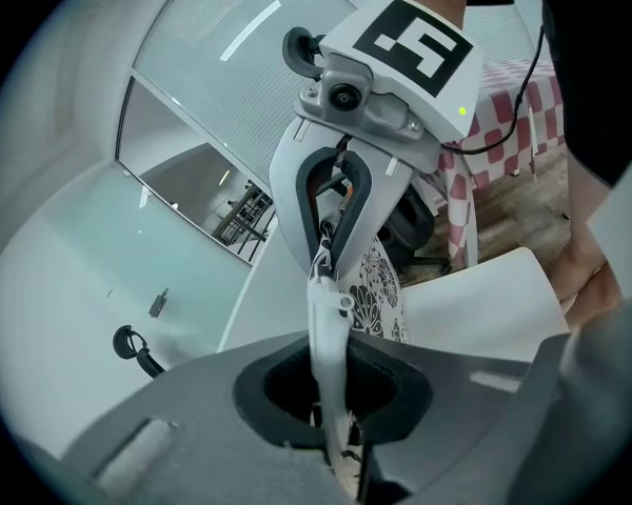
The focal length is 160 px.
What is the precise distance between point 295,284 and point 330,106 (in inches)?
6.42

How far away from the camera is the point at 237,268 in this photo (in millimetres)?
1593

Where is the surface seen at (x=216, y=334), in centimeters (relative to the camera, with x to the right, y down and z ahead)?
(-85.9, 69.7, 115.6)

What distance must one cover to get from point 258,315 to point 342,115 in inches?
6.46

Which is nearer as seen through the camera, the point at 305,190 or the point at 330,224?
the point at 305,190

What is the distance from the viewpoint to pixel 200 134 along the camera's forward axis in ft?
2.485

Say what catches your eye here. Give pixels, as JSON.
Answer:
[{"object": "thin cushion", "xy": [380, 298]}]

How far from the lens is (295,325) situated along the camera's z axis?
0.153 meters

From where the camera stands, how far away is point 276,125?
0.744m

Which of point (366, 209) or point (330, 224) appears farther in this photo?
point (330, 224)

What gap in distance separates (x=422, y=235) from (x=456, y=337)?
0.341 meters

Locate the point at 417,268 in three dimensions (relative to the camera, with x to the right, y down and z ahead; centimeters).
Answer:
(62.2, 10.1, 86.4)

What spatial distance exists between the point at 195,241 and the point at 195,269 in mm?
289

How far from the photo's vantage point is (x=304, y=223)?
10.4 cm

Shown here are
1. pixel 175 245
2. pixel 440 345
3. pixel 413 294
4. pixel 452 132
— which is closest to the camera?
pixel 452 132

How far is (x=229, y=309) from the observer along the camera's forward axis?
1.338m

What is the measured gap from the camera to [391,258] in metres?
0.545

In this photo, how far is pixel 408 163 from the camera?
0.285 feet
